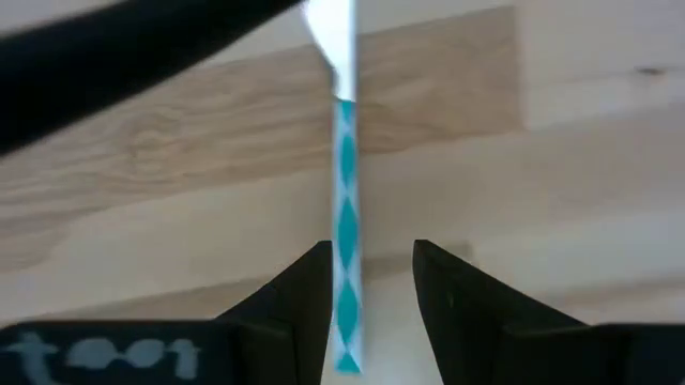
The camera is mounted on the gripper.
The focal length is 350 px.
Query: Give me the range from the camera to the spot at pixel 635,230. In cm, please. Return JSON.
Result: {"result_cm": 18.8}
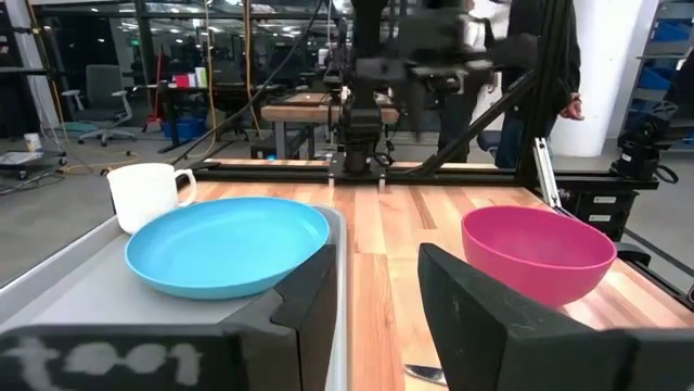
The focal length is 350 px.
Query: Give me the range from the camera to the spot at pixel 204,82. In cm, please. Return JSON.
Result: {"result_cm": 395.4}
